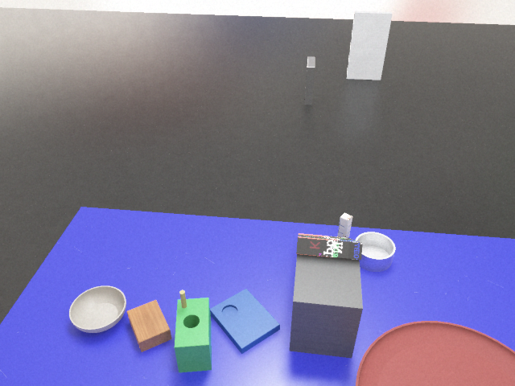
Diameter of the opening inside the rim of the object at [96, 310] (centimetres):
8.2cm
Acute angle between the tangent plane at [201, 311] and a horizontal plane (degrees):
0 degrees
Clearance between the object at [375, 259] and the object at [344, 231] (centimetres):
2.7cm
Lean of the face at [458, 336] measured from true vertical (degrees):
67 degrees
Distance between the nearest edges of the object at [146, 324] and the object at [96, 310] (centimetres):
0.4cm
